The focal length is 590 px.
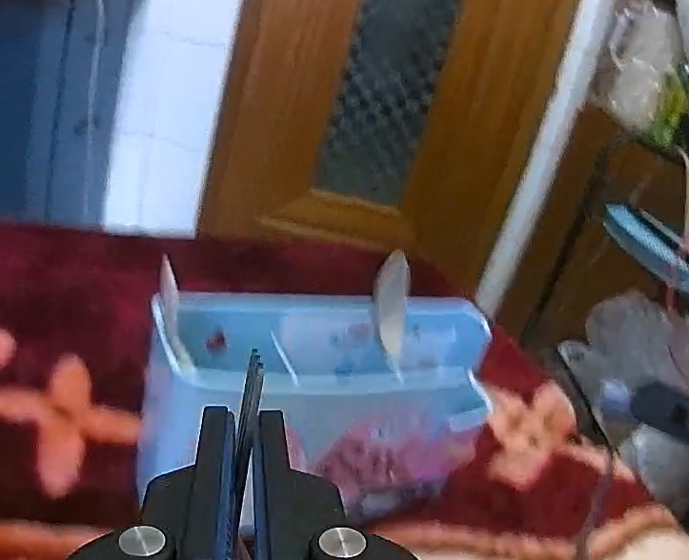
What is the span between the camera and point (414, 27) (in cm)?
139.8

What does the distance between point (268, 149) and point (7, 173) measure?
695 millimetres

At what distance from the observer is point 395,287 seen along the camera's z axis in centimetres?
31.1

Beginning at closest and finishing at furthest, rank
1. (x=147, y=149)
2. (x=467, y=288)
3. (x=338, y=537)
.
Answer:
(x=338, y=537) < (x=147, y=149) < (x=467, y=288)

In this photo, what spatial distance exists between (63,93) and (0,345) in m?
0.993

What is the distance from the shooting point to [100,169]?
1.526 metres

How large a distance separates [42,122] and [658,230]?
1.141 metres

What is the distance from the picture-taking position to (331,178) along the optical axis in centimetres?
157.9

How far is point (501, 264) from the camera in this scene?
1690 mm

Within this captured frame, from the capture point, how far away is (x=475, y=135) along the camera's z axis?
1.539 meters

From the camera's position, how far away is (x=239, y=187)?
5.094ft

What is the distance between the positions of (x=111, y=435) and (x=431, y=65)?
4.455ft

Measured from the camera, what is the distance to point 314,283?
548 millimetres

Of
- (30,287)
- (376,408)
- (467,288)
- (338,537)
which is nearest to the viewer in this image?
(338,537)

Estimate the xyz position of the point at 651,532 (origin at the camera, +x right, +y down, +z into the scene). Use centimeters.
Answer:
(23.5, 18.4, 36.7)

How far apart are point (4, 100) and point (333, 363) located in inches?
35.81

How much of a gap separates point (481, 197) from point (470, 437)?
1.361 metres

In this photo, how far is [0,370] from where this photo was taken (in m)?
0.317

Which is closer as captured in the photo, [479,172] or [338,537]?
[338,537]

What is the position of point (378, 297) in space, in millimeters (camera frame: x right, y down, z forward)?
(18, 9, 307)

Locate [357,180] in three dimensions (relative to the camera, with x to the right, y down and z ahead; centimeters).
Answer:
(3.9, -26.9, 158.6)

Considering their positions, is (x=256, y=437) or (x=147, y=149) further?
(x=147, y=149)

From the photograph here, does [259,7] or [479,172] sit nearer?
[259,7]
